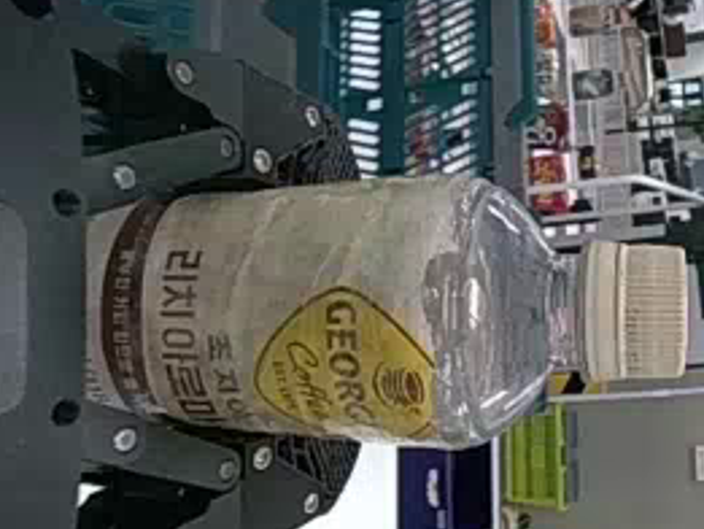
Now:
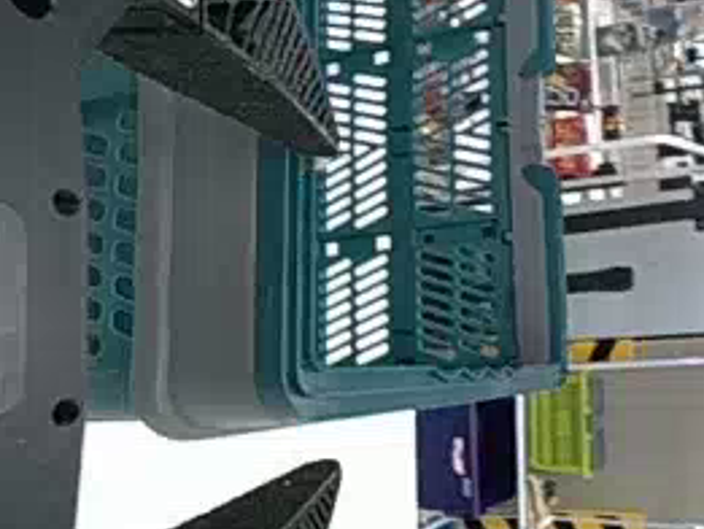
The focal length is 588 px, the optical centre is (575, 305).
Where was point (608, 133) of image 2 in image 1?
[584, 172]
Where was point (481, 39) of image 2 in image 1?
[469, 90]
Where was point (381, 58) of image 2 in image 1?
[374, 104]
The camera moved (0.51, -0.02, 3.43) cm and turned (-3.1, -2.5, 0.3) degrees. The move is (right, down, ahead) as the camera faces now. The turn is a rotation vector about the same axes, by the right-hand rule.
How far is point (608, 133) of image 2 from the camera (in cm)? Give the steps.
In image 1: (584, 172)
Lens distortion: small
Without the rotation = (584, 172) rotated by (3.1, 2.5, -0.3) degrees = (609, 138)
Parallax in y = 138 - 133 = 5 px, too small to triangulate
Depth by eye ~ 138.2 cm
